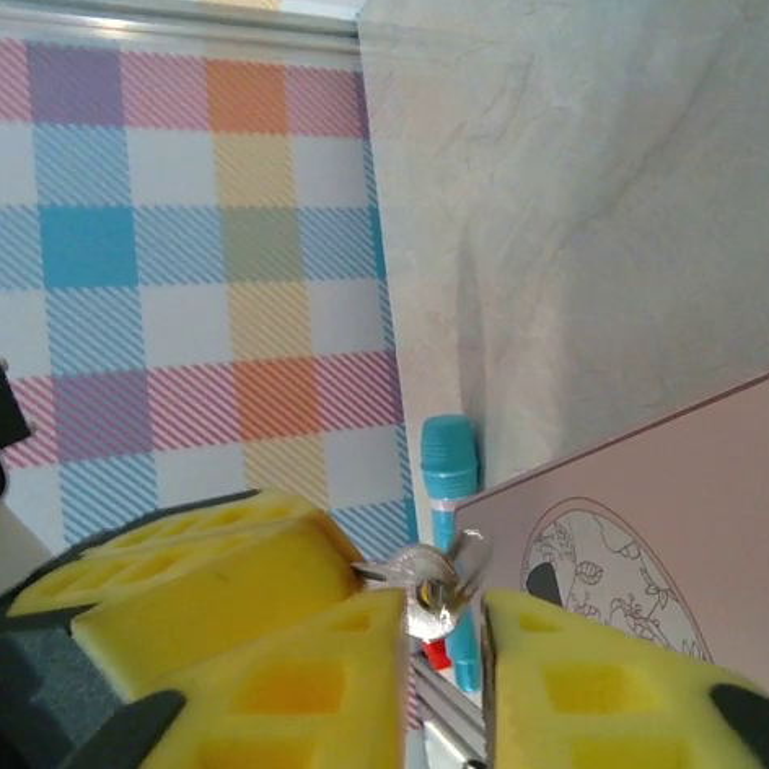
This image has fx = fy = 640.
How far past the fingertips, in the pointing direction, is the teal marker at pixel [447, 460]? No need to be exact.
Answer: about 35 centimeters
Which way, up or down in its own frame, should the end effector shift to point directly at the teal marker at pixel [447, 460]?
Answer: down
